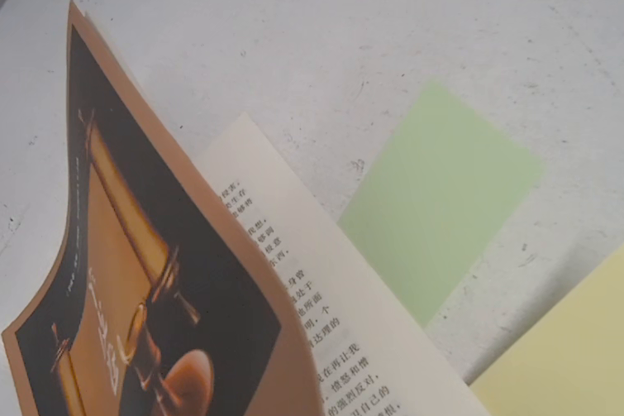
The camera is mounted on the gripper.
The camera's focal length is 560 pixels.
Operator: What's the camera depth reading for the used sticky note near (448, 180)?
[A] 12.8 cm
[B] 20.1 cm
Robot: [B] 20.1 cm
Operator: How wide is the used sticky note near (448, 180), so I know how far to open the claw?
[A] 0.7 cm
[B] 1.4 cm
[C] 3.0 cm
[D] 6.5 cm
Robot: [D] 6.5 cm
